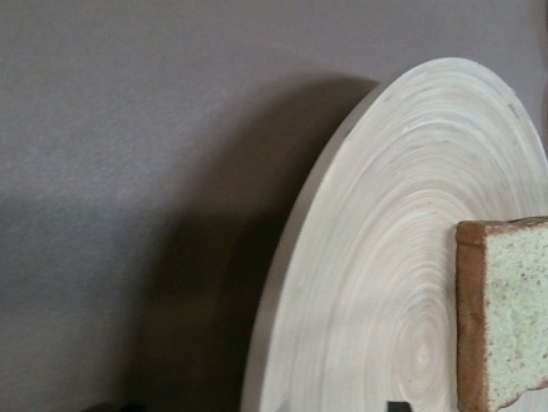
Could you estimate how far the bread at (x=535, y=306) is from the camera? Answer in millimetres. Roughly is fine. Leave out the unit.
287
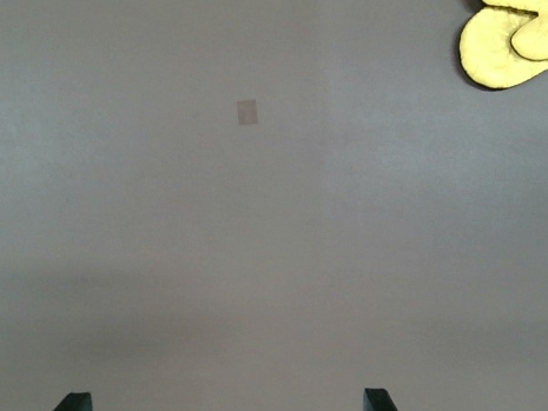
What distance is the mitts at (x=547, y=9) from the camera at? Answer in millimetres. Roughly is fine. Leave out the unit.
545
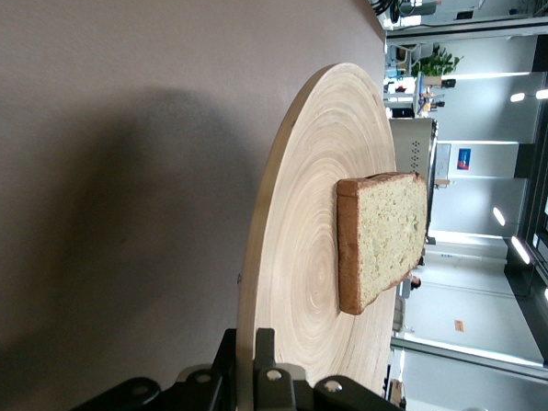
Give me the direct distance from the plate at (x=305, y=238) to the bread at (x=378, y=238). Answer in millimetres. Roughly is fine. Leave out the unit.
84
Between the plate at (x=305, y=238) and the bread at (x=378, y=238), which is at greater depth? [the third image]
bread
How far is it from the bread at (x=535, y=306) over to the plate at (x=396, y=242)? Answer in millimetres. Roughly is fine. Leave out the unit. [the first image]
126
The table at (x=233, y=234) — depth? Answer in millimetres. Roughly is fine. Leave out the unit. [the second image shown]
571
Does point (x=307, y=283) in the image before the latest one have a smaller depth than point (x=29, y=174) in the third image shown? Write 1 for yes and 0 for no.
0
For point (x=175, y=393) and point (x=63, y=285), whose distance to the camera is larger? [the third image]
point (x=63, y=285)
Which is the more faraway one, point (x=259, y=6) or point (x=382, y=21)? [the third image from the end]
point (x=382, y=21)
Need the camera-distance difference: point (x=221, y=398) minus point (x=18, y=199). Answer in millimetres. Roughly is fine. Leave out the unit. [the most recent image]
-38
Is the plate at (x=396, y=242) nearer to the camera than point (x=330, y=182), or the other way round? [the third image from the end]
point (x=330, y=182)
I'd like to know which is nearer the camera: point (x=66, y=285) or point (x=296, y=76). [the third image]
point (x=66, y=285)
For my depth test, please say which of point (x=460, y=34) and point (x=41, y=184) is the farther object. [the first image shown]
point (x=460, y=34)
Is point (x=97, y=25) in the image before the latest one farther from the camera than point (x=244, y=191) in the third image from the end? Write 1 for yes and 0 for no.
1
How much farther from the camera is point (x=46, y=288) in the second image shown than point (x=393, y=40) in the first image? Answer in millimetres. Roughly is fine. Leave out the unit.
308
